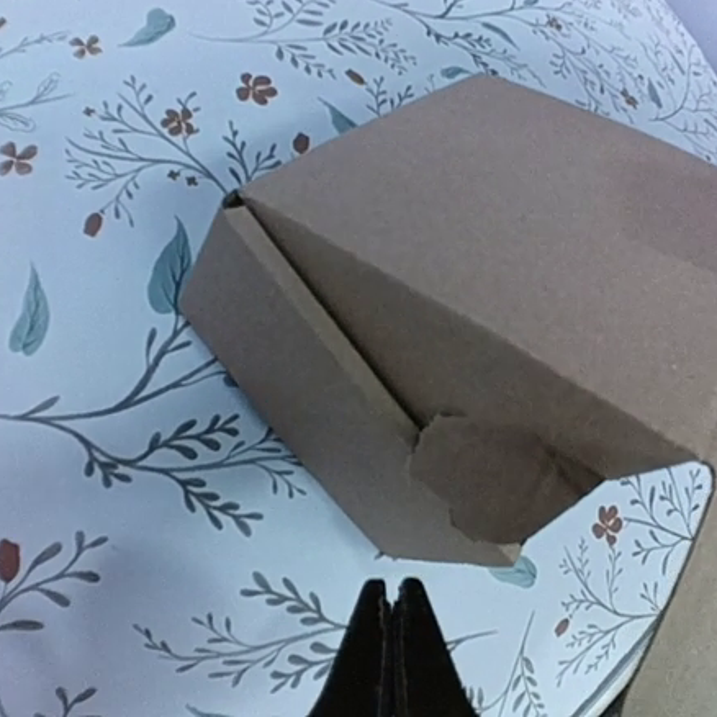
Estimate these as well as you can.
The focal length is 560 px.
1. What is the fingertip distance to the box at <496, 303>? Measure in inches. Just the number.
2.3
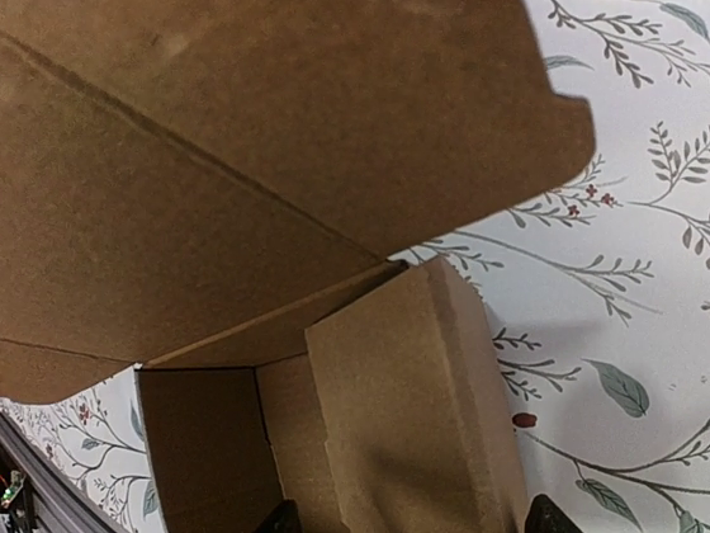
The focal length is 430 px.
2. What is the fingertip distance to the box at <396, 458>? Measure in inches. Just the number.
0.6
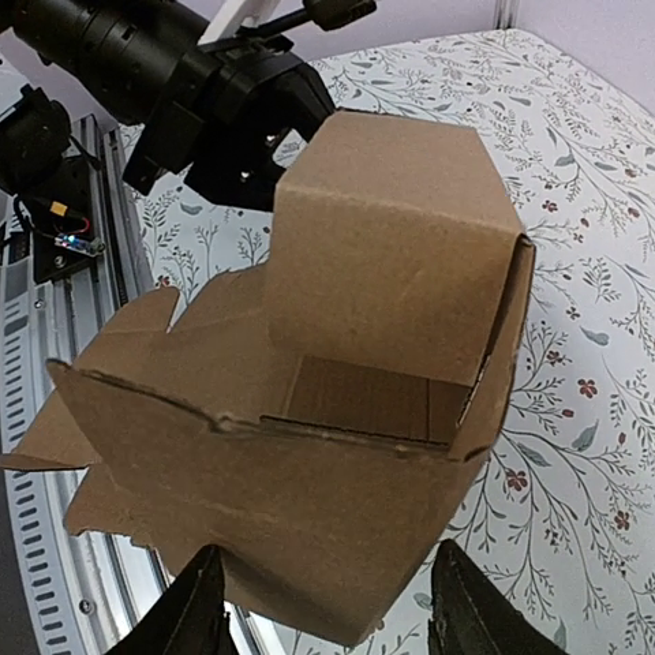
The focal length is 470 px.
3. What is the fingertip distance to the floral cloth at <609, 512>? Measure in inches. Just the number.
10.8
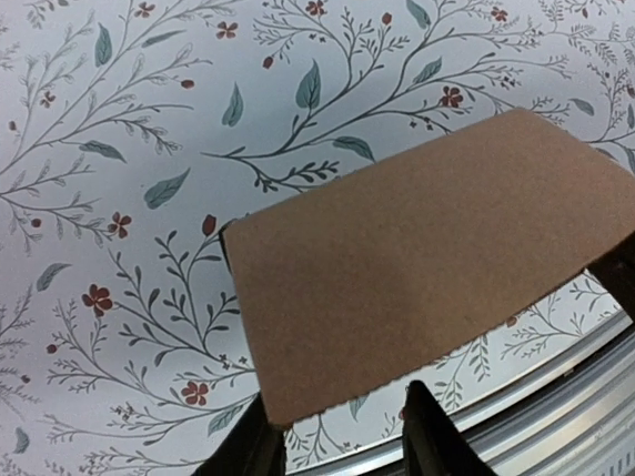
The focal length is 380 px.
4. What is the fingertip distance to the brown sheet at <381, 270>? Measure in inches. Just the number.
1.6
